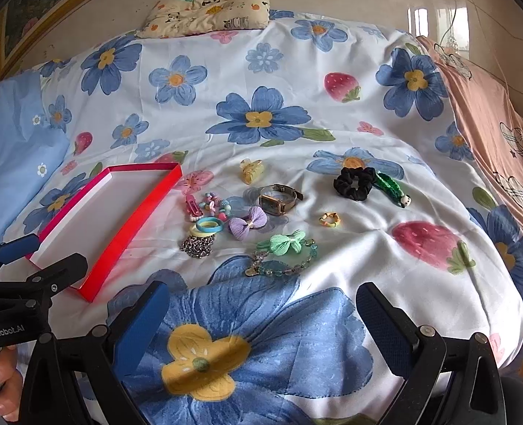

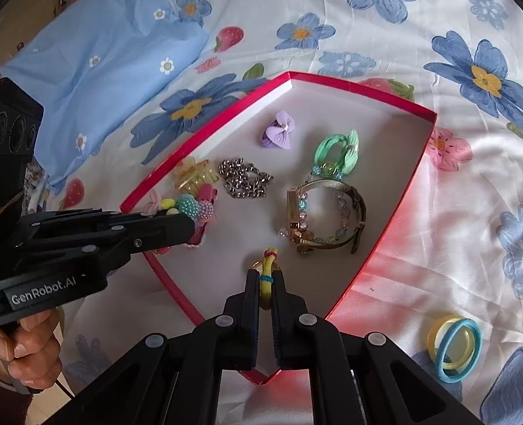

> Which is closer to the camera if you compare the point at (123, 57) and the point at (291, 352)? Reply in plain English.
Of the point at (123, 57) and the point at (291, 352), the lower depth value goes to the point at (291, 352).
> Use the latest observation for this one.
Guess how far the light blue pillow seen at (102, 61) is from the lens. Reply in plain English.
The light blue pillow seen at (102, 61) sits 473mm from the camera.
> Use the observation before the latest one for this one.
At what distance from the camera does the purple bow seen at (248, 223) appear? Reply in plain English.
Seen from the camera, the purple bow seen at (248, 223) lies at a depth of 275mm.
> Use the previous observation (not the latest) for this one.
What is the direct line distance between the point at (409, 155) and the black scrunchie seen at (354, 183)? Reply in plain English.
The black scrunchie seen at (354, 183) lies at a distance from the point at (409, 155) of about 268mm.
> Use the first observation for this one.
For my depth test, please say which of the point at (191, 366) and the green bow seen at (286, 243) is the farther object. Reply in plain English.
From the camera's viewpoint, the farther of the point at (191, 366) and the green bow seen at (286, 243) is the green bow seen at (286, 243).
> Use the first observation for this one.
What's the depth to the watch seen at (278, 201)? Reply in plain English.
Along the camera's viewing axis, the watch seen at (278, 201) is 302mm out.
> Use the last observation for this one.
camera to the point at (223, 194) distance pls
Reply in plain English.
Looking through the camera, the point at (223, 194) is about 211mm away.
